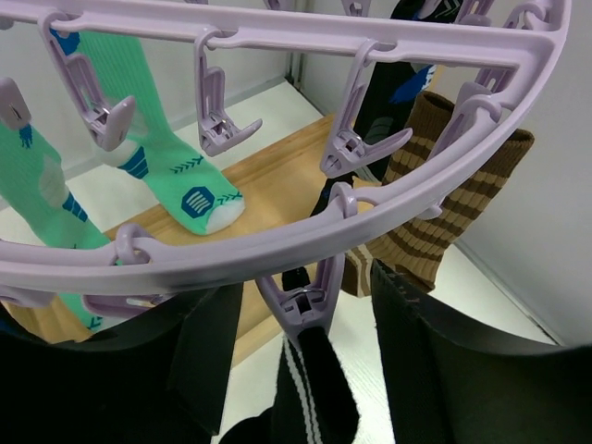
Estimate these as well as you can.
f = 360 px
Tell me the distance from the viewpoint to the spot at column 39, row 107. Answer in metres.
0.493m.
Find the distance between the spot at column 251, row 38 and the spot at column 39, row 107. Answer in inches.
19.8in.
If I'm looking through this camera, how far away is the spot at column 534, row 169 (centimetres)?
45.4cm.
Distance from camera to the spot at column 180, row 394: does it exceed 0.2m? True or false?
False.
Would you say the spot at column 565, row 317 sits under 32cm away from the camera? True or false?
False.
